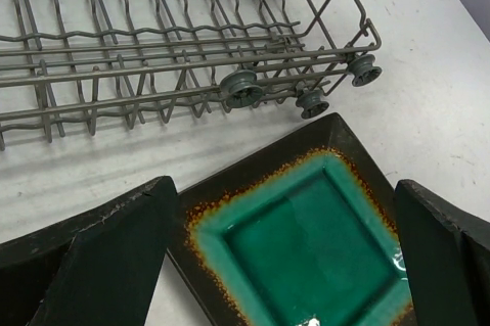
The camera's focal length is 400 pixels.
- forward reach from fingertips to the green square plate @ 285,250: 5.9 cm
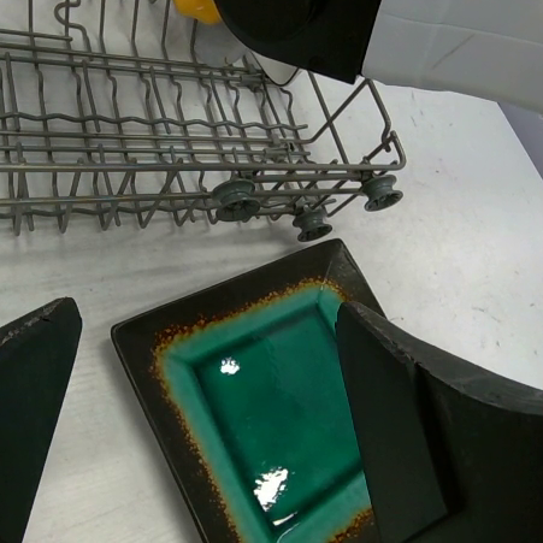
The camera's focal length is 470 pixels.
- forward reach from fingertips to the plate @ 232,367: 6.8 cm
